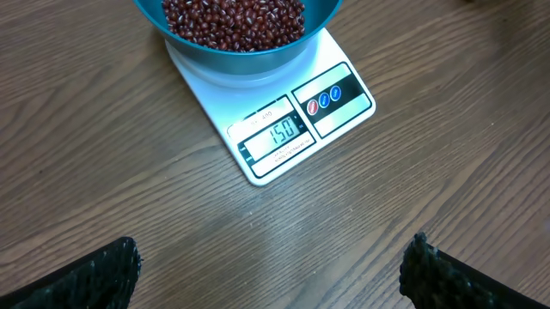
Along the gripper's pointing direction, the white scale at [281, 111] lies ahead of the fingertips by 18.8 cm.
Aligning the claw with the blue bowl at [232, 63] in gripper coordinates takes 3.2 cm left and 4.3 cm up.
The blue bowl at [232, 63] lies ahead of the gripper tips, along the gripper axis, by 14.3 cm.
